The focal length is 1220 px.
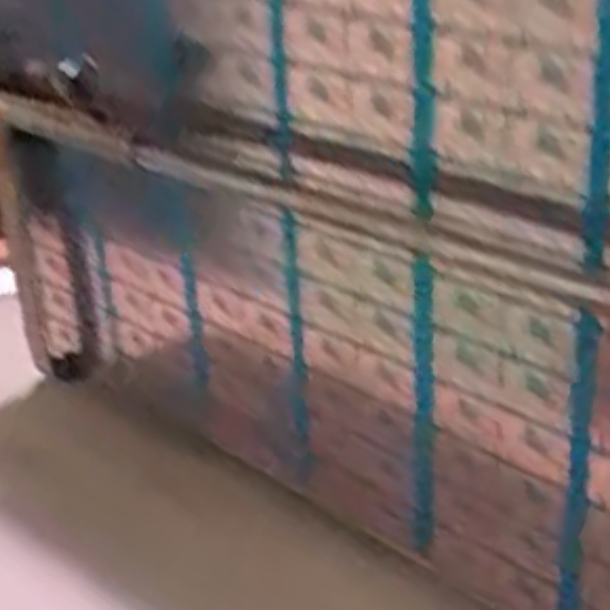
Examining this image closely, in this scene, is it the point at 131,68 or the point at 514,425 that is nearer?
the point at 514,425

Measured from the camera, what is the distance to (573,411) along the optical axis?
45.5 centimetres

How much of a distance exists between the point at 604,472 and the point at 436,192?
12.9 centimetres

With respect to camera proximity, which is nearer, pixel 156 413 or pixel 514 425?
pixel 514 425

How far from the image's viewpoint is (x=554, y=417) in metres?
0.467

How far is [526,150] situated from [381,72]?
75mm

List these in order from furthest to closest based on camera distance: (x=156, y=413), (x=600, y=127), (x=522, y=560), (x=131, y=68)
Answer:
(x=156, y=413), (x=131, y=68), (x=522, y=560), (x=600, y=127)

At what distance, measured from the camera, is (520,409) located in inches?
18.90

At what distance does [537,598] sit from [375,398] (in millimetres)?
116

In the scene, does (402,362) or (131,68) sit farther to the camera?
(131,68)

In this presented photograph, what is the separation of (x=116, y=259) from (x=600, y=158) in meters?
0.347

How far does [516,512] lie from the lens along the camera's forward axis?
50.1cm

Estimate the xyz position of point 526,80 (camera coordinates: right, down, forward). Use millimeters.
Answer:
(76, -77, 424)

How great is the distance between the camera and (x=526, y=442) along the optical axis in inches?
19.09

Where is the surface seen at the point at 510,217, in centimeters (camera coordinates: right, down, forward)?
(7.9, -3.3, 47.1)

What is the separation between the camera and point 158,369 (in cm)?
69.5

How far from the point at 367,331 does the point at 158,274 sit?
6.48 inches

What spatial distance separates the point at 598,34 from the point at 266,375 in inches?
10.74

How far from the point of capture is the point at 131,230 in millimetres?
673

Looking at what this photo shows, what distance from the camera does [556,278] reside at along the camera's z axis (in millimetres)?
404

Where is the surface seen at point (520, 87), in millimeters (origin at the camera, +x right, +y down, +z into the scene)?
(75, -75, 428)

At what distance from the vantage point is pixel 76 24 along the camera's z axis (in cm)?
65.8

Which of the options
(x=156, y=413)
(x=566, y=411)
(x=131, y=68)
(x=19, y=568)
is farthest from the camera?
(x=156, y=413)
